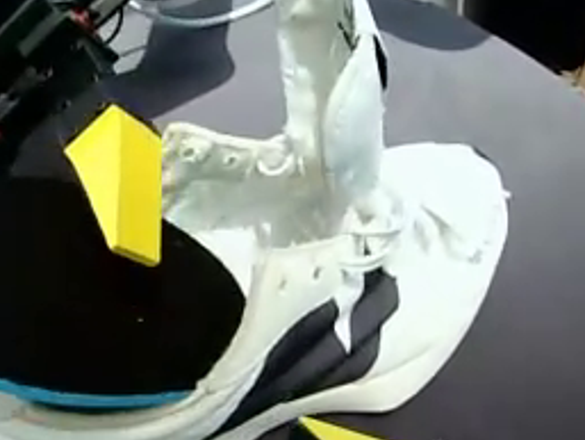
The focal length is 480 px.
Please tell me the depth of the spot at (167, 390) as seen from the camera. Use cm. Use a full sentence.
The spot at (167, 390) lies at roughly 12.0cm from the camera.

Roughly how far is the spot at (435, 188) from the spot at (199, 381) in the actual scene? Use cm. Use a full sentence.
Between the spot at (435, 188) and the spot at (199, 381), the distance is 15.8cm.

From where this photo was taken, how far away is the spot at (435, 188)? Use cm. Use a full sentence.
From the lens, the spot at (435, 188) is about 23.9cm away.

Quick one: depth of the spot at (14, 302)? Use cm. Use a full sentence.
The estimated depth of the spot at (14, 302) from the camera is 9.3cm.

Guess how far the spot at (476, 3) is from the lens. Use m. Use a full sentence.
Along the camera's viewing axis, the spot at (476, 3) is 1.805m out.

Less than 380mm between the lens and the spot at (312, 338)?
yep

